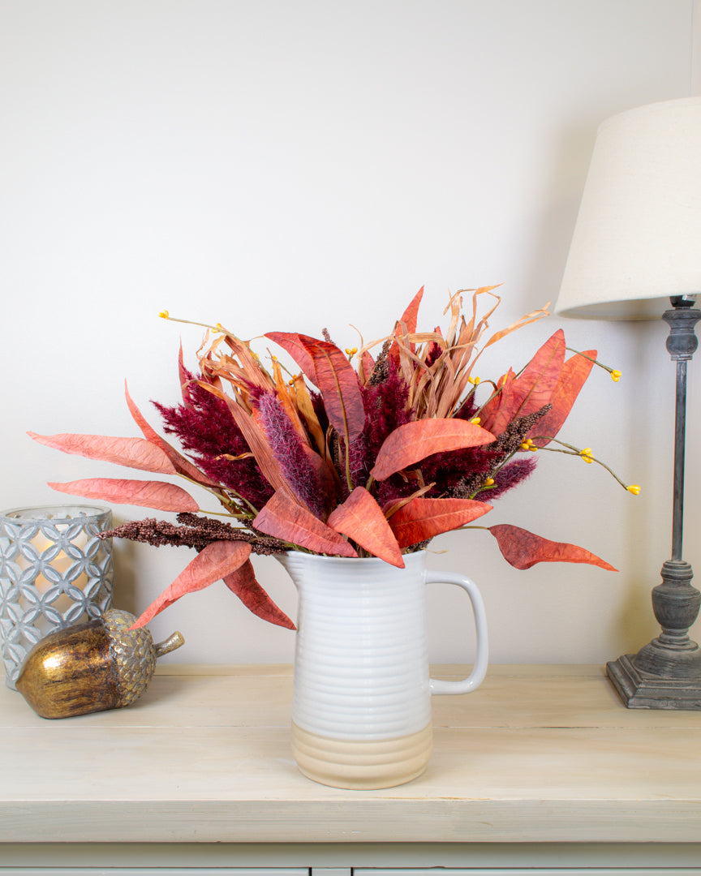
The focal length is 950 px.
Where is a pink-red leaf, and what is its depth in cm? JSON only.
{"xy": [111, 451], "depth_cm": 81.8}
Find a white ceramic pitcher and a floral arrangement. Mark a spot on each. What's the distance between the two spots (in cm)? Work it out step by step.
White ceramic pitcher: at (367, 668), depth ≈ 82.0 cm
Floral arrangement: at (340, 448), depth ≈ 82.0 cm
Offset across the image ≈ 19.2 cm
Depth offset = 82.0 - 82.0 = 0.0 cm
Straight-line distance = √(offset across the image² + depth offset²) = √(19.2² + 0.0²) = 19.2 cm
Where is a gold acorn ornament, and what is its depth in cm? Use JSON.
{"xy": [92, 667], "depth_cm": 96.6}
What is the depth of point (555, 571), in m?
1.157
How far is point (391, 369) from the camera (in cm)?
84.3
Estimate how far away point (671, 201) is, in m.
0.916
